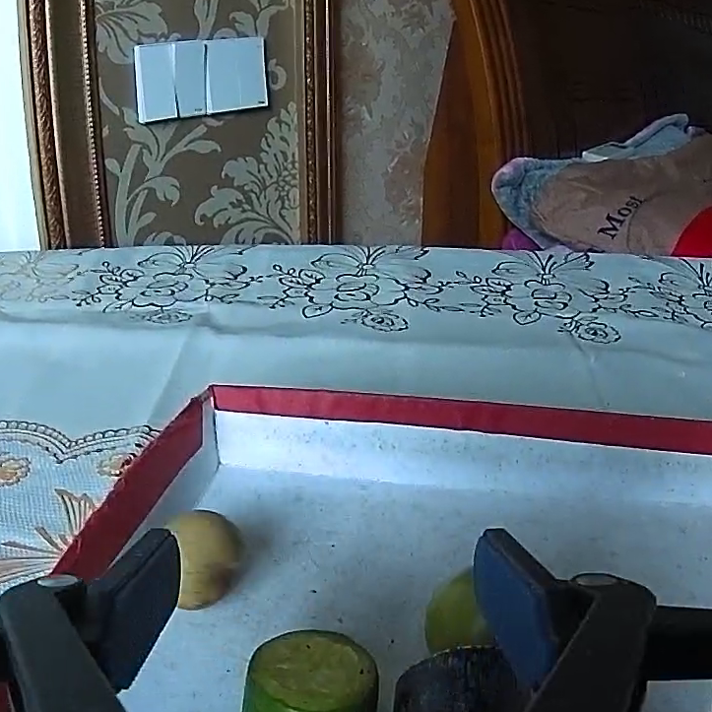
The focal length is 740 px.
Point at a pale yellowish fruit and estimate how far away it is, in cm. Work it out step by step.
Location: (207, 557)
Edges: (201, 510), (213, 604)
Size in pixels = √((213 − 201)² + (604 − 510)²) = 95 px
Physical size ≈ 2.9 cm
Depth = focal length × physical size / size in pixels = 740 × 2.9 / 95 = 22.6 cm
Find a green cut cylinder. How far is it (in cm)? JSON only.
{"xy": [308, 692], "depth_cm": 15.4}
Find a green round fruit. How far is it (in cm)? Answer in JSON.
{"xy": [455, 609], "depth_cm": 18.2}
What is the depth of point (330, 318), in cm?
41.0
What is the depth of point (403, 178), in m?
1.136
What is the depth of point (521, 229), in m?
1.062
